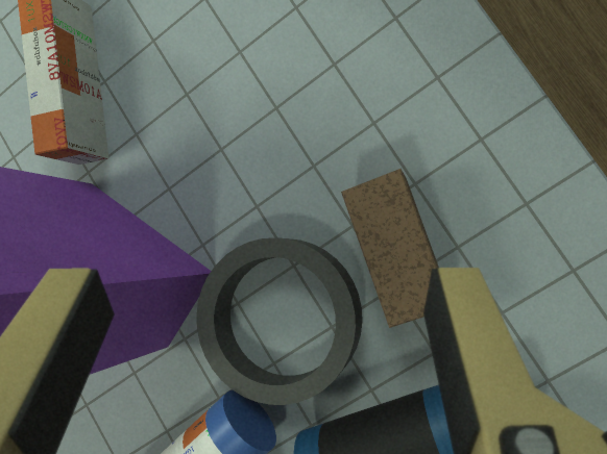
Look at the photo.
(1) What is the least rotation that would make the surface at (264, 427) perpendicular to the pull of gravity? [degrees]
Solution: approx. 90°
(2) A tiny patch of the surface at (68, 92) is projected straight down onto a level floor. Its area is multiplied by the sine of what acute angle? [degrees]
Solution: approx. 0°
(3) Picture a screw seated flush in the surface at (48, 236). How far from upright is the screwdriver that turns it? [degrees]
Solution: approx. 90°
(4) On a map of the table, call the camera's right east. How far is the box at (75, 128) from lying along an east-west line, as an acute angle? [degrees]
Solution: approx. 83°
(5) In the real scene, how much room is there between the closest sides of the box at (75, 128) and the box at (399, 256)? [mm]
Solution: approx. 175mm
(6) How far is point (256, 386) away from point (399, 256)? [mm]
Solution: approx. 118mm
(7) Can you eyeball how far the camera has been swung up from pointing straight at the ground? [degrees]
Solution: approx. 16°
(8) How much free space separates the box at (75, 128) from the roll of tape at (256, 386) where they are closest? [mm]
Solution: approx. 116mm
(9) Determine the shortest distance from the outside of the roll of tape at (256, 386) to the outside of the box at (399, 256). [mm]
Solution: approx. 17mm
